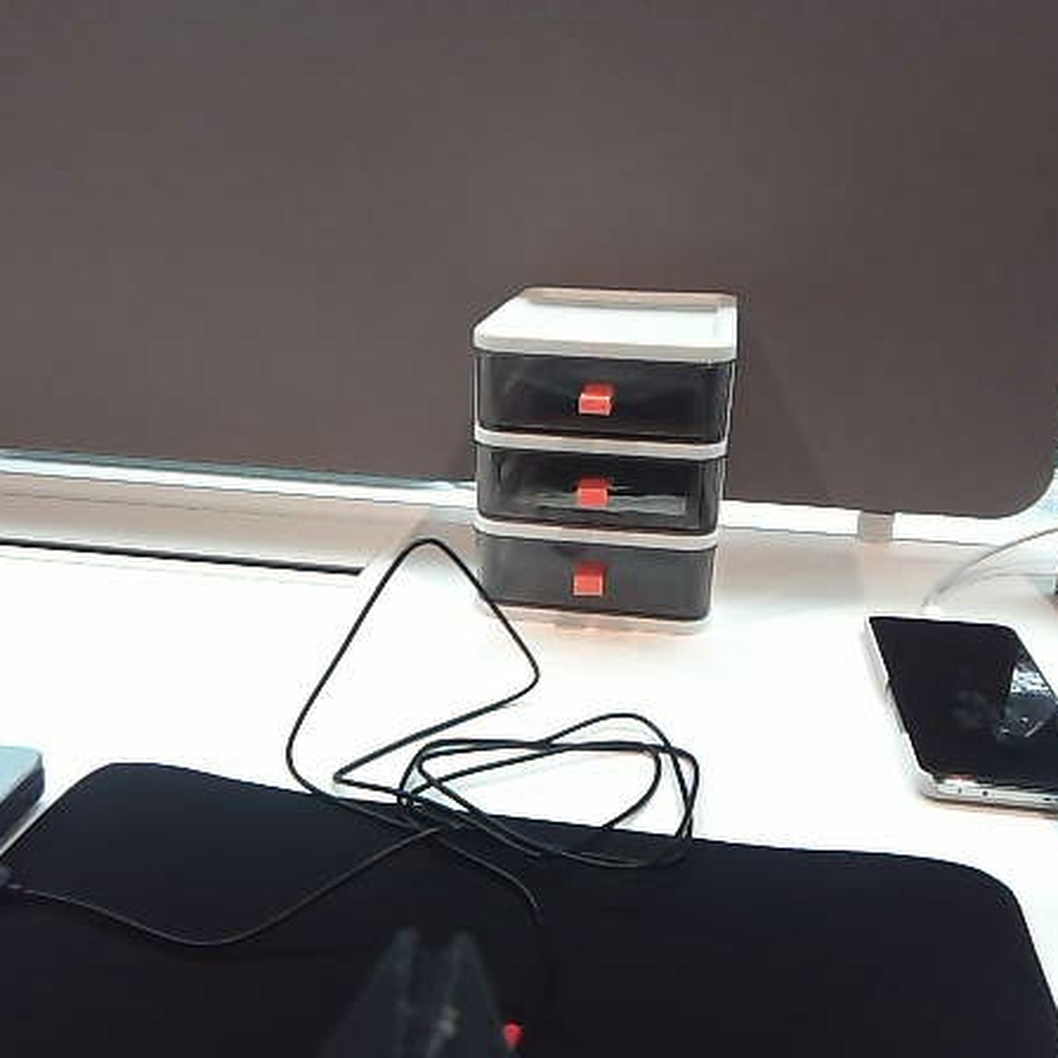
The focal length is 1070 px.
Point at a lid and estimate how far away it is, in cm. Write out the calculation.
Position in the image: (549, 319)
Endpoints: (485, 320), (736, 329)
Size in pixels = √((736 − 485)² + (329 − 320)²) = 251 px
True size ≈ 13.0 cm
Distance from the camera = focal length × true size / size in pixels = 1070 × 13.0 / 251 = 55.4 cm
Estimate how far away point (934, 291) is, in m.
0.636
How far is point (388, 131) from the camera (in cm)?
65.2
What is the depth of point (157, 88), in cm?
66.5
